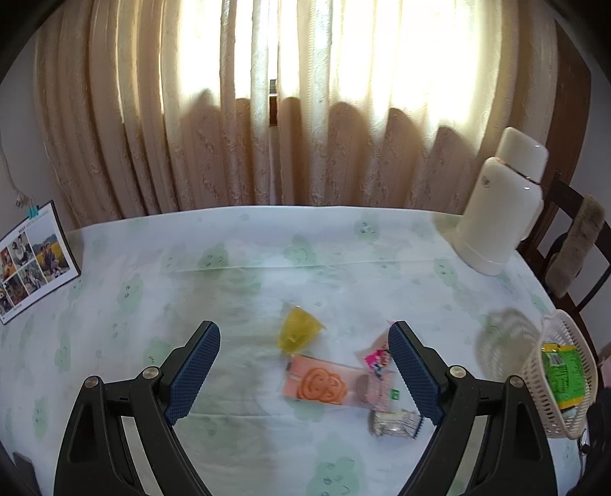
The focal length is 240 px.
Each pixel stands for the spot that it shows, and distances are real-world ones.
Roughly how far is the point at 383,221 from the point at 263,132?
489 millimetres

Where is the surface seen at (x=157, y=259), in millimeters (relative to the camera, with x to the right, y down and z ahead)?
(-224, 0, 309)

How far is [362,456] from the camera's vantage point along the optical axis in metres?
0.150

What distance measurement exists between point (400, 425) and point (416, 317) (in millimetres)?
138

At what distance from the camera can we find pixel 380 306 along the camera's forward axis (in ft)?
0.896

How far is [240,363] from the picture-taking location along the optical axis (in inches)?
8.45

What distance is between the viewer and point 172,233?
33.2 cm

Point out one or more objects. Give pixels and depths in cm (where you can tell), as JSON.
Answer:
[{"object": "yellow packet", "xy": [298, 334], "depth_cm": 22.1}, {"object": "silver packet", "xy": [397, 421], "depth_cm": 16.4}, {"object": "pink wrapped sweet", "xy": [375, 359], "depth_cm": 21.3}, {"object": "photo calendar", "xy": [33, 261]}, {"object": "green snack bag", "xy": [563, 372]}, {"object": "white thermos", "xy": [500, 205], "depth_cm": 25.6}]

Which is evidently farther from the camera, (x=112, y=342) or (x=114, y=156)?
(x=114, y=156)

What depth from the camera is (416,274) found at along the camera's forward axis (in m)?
0.315

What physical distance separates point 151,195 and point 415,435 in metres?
0.988

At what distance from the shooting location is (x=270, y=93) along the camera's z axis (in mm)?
604

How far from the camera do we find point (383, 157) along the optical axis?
2.714ft

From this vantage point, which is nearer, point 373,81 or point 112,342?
point 112,342

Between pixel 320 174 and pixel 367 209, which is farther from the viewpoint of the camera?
pixel 320 174

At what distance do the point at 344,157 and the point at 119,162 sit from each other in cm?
84.0

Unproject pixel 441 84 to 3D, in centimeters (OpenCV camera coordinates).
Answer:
(47.5, -60.6, 53.8)

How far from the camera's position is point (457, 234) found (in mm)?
362
